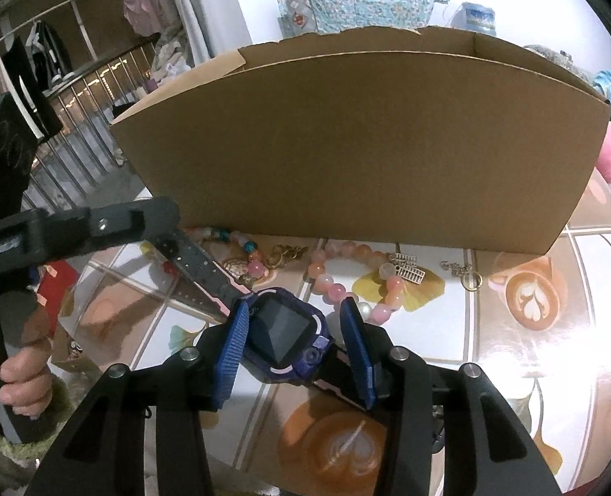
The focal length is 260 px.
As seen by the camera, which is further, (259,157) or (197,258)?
(197,258)

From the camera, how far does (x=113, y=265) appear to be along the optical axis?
198 mm

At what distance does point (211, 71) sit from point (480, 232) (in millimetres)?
271

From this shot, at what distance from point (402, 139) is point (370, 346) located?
80 millimetres

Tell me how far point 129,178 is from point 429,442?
6.779ft

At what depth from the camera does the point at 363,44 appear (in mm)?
229

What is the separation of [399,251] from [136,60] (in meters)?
2.881

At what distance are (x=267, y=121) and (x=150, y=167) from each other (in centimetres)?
10.1

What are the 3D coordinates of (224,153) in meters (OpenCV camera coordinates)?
(-0.042, -0.050, 0.123)

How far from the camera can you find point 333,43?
0.234 m

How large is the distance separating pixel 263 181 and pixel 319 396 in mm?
114

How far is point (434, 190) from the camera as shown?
0.108 m

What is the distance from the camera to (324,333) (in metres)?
0.114

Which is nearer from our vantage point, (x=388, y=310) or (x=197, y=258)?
(x=388, y=310)

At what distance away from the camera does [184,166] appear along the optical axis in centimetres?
13.8

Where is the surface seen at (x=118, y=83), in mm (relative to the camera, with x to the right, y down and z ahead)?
(-1753, -1568, 1546)

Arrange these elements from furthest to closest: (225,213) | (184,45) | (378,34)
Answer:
(184,45), (378,34), (225,213)

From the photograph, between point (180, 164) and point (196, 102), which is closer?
point (196, 102)

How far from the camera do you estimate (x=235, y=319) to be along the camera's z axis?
0.100 metres

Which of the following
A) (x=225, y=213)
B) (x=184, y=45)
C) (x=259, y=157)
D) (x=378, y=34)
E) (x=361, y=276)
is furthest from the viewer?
(x=184, y=45)

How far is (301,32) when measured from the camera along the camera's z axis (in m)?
1.400

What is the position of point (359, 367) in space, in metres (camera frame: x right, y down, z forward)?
(0.019, 0.041, 0.080)

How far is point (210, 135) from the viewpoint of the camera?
114mm
